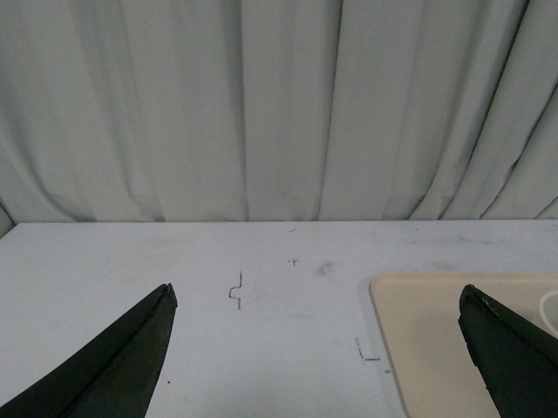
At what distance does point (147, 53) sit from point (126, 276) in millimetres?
296

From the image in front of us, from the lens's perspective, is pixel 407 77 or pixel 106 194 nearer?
pixel 407 77

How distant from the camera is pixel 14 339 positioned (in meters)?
0.40

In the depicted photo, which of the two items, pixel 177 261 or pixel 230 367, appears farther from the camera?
pixel 177 261

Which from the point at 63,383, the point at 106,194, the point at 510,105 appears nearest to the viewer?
the point at 63,383

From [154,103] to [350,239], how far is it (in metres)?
0.35

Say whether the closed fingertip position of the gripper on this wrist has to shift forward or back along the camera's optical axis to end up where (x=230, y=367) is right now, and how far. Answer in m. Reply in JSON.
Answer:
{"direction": "forward", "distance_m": 0.261}

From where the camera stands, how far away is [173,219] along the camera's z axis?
23.47 inches

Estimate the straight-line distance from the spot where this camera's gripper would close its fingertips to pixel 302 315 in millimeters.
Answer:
337

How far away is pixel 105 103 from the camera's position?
1.521ft

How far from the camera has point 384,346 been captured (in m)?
0.38

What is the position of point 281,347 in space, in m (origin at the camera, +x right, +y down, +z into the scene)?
(0.003, 0.148, 0.383)

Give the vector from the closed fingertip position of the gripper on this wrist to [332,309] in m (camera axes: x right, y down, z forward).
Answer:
(0.058, 0.097, 0.329)

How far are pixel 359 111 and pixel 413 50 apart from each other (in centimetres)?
9.5

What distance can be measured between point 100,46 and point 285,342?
1.385 ft

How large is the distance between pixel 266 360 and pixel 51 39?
451 mm

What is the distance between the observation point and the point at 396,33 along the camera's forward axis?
41.4 centimetres

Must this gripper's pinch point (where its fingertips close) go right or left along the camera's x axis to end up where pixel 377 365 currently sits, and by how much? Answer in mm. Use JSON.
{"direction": "right", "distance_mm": 94}

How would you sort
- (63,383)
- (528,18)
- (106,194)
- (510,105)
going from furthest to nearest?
(106,194) > (510,105) > (528,18) > (63,383)

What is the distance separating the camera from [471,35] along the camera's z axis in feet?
1.39

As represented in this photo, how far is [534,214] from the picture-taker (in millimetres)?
601

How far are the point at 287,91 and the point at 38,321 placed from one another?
41.9 centimetres

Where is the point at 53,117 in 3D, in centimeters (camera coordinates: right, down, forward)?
(-31.2, -13.3, 47.8)

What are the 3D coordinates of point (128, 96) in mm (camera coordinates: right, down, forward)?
(-201, -158, 464)

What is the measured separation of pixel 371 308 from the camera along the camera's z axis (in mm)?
431

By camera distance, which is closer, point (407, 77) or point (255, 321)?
point (255, 321)

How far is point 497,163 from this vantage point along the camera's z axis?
1.710ft
